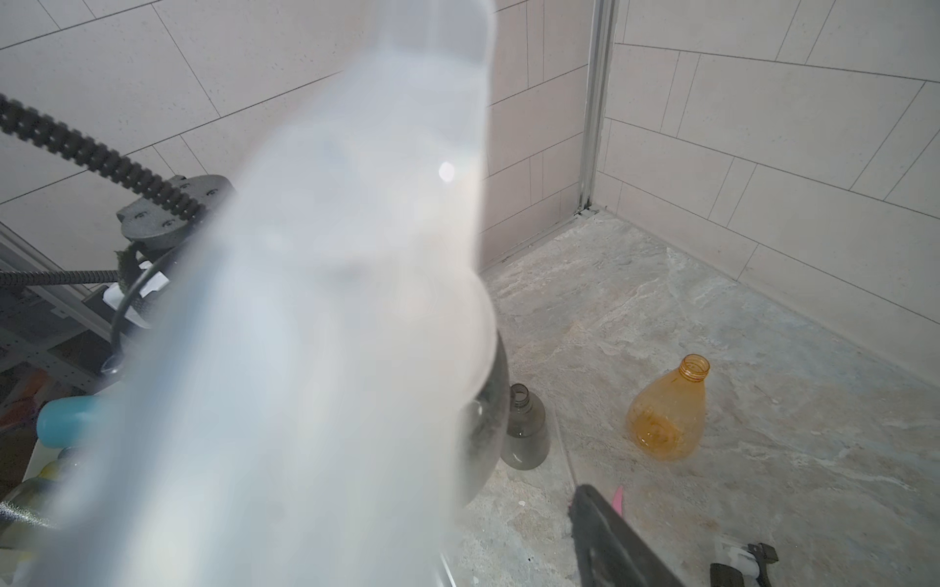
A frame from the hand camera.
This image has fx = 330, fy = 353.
Is the orange bottle at (667, 408) rightward of where the gripper currently is?
yes
How much more must the gripper move forward for its fingers to be level with the orange bottle at (667, 408), in m? Leave out the unit.
0.277
